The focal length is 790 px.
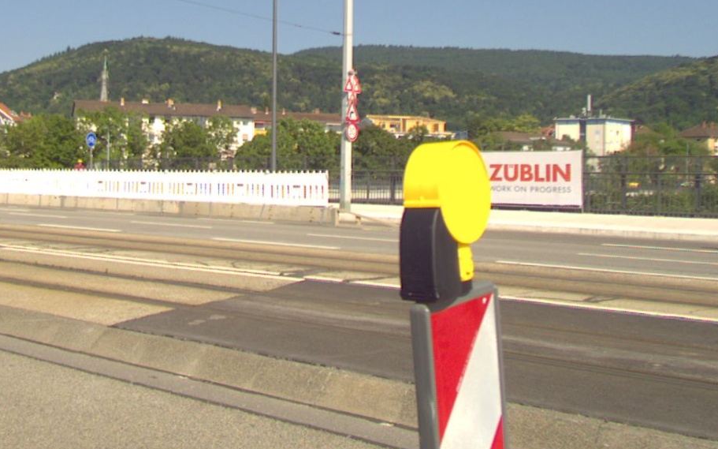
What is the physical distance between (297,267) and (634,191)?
747 inches

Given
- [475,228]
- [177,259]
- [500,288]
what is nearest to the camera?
[500,288]

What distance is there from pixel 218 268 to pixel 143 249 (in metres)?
2.99

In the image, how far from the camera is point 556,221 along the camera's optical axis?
24854 mm

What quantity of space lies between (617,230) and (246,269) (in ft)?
47.4

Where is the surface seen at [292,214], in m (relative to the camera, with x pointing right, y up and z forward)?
(-1.94, 0.29, 22.83)

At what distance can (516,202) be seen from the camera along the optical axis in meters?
28.2

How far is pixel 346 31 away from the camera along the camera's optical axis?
25.9m

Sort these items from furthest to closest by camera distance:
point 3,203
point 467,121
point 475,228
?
point 3,203 → point 475,228 → point 467,121

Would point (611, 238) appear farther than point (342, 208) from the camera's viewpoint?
No

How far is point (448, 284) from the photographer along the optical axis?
8919mm

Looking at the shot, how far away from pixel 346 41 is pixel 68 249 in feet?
53.3

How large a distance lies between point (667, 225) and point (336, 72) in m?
10.3

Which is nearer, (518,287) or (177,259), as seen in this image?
(518,287)

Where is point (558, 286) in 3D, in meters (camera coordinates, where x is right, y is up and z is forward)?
(2.07, -0.62, 9.13)

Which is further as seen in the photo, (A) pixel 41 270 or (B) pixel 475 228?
(B) pixel 475 228

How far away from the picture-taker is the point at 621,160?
86.9 ft

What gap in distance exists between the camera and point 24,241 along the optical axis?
13.0 m

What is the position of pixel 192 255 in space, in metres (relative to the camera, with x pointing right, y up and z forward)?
(-2.43, -0.45, 11.41)

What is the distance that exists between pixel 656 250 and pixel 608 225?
5619mm

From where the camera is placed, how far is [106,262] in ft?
32.4

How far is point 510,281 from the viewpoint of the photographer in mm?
9398

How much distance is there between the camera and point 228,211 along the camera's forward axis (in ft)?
79.2
